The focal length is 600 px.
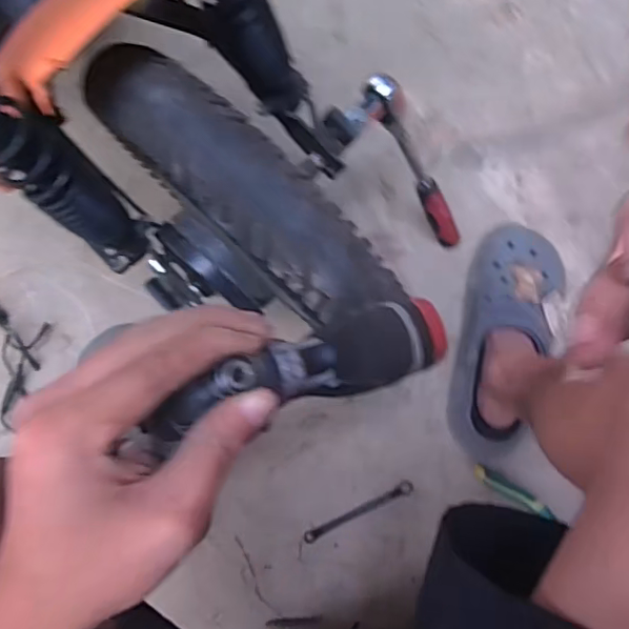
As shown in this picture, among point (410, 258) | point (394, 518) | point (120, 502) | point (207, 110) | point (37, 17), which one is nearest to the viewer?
point (120, 502)

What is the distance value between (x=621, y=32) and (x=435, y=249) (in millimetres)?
387

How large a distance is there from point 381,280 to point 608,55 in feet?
1.925

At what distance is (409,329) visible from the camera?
1.207ft

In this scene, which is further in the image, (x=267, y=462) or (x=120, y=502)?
(x=267, y=462)

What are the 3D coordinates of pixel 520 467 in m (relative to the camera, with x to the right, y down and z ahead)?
(0.227, 0.169, 0.658)

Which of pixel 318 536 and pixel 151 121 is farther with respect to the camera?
pixel 318 536

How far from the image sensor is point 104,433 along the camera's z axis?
20.1 cm

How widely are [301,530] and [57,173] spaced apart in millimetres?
481

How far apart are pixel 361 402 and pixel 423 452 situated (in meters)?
0.094

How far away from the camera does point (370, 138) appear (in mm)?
821

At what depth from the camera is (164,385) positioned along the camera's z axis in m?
0.215

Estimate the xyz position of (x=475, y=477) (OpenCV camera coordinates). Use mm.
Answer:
(186, 188, 687)

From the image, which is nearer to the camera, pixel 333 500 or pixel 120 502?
pixel 120 502

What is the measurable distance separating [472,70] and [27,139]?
0.597m

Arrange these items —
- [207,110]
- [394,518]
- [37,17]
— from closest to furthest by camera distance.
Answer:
[207,110], [37,17], [394,518]

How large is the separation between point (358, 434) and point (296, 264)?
1.187 ft

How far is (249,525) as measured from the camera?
0.700 m

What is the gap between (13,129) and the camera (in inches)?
15.09

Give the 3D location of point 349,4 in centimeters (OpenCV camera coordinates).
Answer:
(4.8, -42.3, 81.2)

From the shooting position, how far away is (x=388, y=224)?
2.509 ft

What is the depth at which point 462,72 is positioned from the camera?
78.8 centimetres

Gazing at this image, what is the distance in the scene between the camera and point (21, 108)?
380 millimetres
